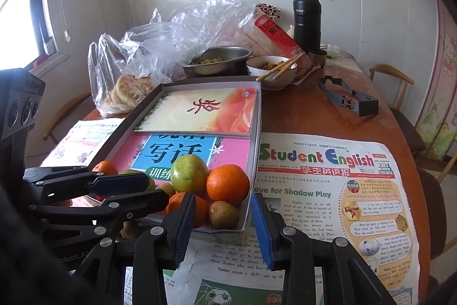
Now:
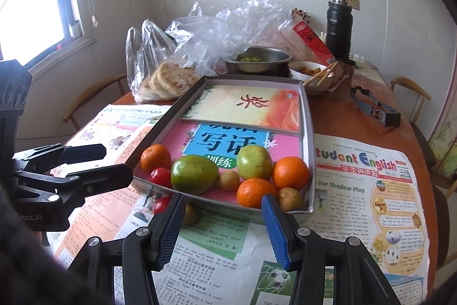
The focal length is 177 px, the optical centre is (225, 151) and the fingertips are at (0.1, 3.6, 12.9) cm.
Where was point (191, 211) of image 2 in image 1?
[130, 228]
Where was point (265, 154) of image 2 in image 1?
[196, 164]
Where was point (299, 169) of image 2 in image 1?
[233, 179]
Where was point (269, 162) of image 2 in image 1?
[201, 173]
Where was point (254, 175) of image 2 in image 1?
[184, 188]
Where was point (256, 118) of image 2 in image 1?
[205, 123]
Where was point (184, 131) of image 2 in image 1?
[135, 144]
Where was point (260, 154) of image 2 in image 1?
[190, 165]
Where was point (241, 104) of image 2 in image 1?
[192, 110]
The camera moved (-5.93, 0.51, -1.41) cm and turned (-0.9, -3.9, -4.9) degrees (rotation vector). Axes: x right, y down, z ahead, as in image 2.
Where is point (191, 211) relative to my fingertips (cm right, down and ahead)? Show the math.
Match in image 1: (130, 228)
Lens distortion: too large to triangulate
Depth by eye ≈ 17.3 cm
Right of the camera ≈ -3.5 cm
Down from the camera ≈ 6.2 cm
From the fingertips = (right, down, depth) - fingertips = (-3.5, 6.2, 17.3) - (0.1, 3.6, 12.9) = (-3.6, 2.6, 4.4) cm
Between the fingers? no
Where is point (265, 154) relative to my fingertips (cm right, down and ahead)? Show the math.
Match in image 1: (196, 164)
Lens distortion: small
Without the rotation = (196, 164) rotated by (0.9, 3.9, 4.9) degrees = (207, 159)
Shift in x = 207 - 265 = -58 px
Pixels from centre = 207 - 225 = -18 px
Depth = (focal length × move right - pixels from centre × move ahead) / shift = (177 × (-5.93) - (-18) × (-1.41)) / (-58) = (-1049.61 - 25.38) / (-58) = -1074.99 / (-58) = 18.5 cm
Right of the camera = (x - centre x) × depth / focal length = (265 - 225) × 18.5 / 177 = 4.2 cm
Down from the camera = (y - centre y) × depth / focal length = (154 - 151) × 18.5 / 177 = 0.3 cm
From the fingertips = (right, down, depth) - fingertips = (4.2, 0.3, 18.5) - (0.1, 3.6, 12.9) = (4.1, -3.3, 5.6) cm
Between the fingers? no
